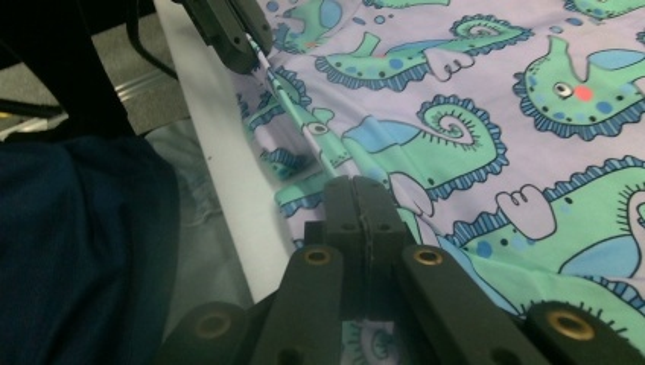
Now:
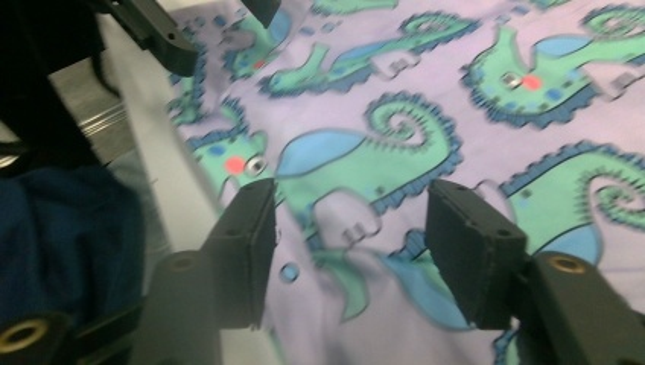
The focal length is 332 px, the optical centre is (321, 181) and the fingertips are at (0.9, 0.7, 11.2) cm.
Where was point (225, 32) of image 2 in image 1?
[277, 17]
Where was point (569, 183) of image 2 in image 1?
[611, 195]
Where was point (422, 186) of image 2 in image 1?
[469, 182]
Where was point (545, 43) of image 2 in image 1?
[598, 55]
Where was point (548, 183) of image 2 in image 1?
[590, 193]
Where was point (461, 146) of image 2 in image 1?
[508, 151]
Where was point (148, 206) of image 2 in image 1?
[183, 180]
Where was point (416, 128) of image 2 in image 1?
[465, 130]
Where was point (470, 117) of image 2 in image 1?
[519, 124]
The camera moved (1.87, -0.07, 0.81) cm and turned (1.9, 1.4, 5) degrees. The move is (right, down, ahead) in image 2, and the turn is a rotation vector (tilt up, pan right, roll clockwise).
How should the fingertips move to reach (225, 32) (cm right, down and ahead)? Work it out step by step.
Match in image 1: (277, 17)
Lens distortion: small
Without the rotation = (277, 17) rotated by (-1.9, -1.4, -5) degrees = (256, 35)
Shift in x = 256 - 225 = 31 px
Pixels from centre = 256 - 321 = -65 px
Depth = (focal length * move right - pixels from centre * move ahead) / shift = (332 * 1.87 - (-65) * 0.81) / 31 = (620.84 - (-52.65)) / 31 = 673.49 / 31 = 21.7 cm
Right of the camera = (x - centre x) * depth / focal length = (225 - 321) * 21.7 / 332 = -6.3 cm
Down from the camera = (y - centre y) * depth / focal length = (32 - 181) * 21.7 / 332 = -9.7 cm
Offset = (right, down, depth) - fingertips = (-6.3, -9.7, 21.7) - (0.9, 0.7, 11.2) = (-7.2, -10.4, 10.5) cm
Between the fingers? no
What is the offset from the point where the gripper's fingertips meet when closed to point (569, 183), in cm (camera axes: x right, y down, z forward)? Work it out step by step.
Match in image 1: (611, 195)
Lens distortion: small
Without the rotation = (611, 195) rotated by (-1.9, -1.4, -5) degrees = (598, 181)
Shift in x = 598 - 569 = 29 px
Pixels from centre = 598 - 321 = 277 px
Depth = (focal length * move right - pixels from centre * move ahead) / shift = (332 * 1.87 - 277 * 0.81) / 29 = (620.84 - 224.37) / 29 = 396.47 / 29 = 13.7 cm
Right of the camera ≈ 10.4 cm
Down from the camera ≈ 0.1 cm
Offset = (right, down, depth) - fingertips = (10.4, 0.1, 13.7) - (0.9, 0.7, 11.2) = (9.5, -0.6, 2.5) cm
Between the fingers? no
